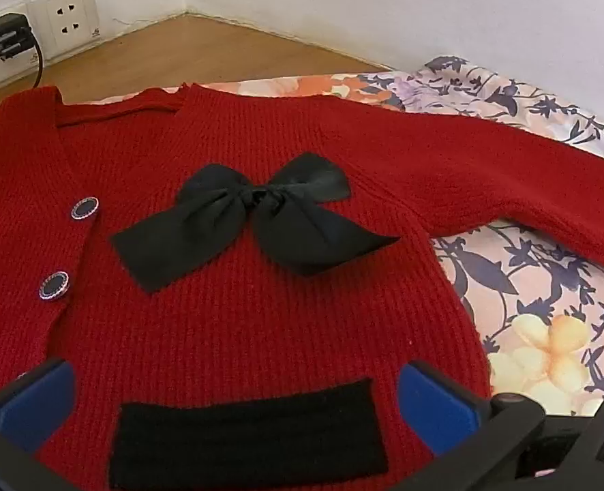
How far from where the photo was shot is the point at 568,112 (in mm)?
395

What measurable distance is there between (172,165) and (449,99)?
0.848ft

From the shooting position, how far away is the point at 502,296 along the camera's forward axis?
0.940 ft

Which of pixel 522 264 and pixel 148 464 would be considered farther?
pixel 522 264

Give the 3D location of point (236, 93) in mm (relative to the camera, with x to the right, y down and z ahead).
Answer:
(-59, -144, 465)

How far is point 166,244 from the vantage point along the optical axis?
30.7 centimetres

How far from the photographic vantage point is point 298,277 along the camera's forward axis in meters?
0.285

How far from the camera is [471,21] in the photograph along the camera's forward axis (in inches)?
17.17

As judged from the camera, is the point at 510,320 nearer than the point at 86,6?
Yes

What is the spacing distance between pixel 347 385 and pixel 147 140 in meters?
0.268

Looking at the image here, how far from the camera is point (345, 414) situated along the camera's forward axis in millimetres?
222

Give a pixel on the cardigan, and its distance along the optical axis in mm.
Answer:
(271,310), 270 mm

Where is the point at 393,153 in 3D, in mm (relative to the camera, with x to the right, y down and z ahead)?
(67, -66, 363)

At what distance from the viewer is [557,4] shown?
0.367 meters

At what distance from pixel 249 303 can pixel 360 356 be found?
0.223 ft

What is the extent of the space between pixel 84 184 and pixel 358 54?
1.144 ft

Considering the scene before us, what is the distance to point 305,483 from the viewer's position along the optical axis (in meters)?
0.200

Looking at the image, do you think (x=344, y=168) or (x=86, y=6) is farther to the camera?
(x=86, y=6)
